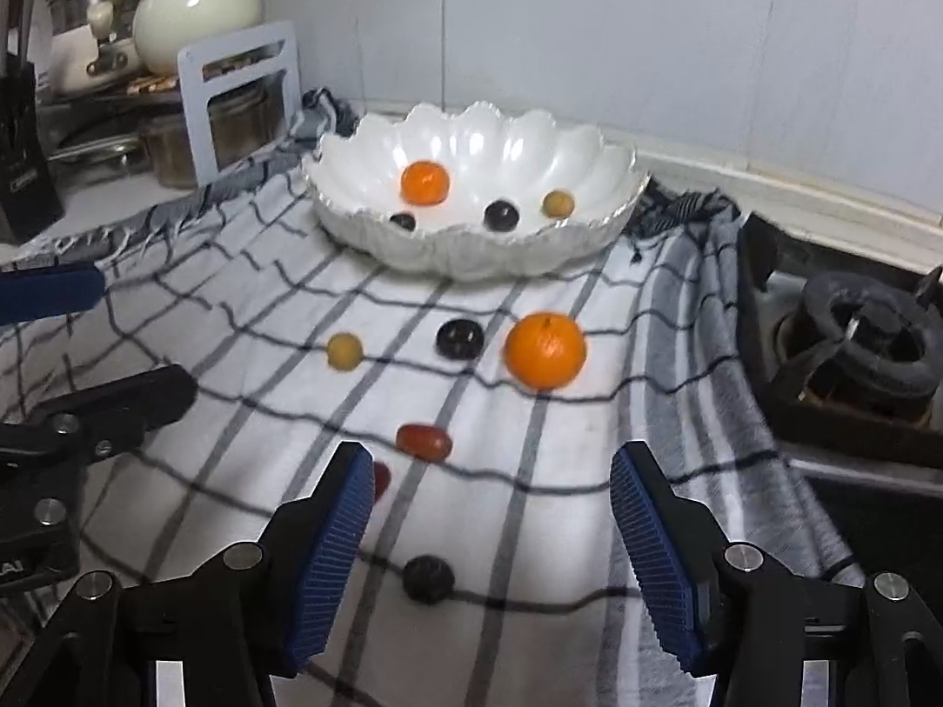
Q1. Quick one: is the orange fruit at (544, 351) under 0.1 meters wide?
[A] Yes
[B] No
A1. [A]

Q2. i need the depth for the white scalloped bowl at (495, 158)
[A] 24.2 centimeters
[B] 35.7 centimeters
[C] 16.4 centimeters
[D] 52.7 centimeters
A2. [D]

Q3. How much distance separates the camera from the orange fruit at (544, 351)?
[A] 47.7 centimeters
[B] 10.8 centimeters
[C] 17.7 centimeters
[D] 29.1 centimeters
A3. [D]

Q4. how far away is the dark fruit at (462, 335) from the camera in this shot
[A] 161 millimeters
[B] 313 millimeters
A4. [B]

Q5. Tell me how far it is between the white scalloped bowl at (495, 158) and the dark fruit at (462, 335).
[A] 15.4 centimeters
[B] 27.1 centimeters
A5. [B]

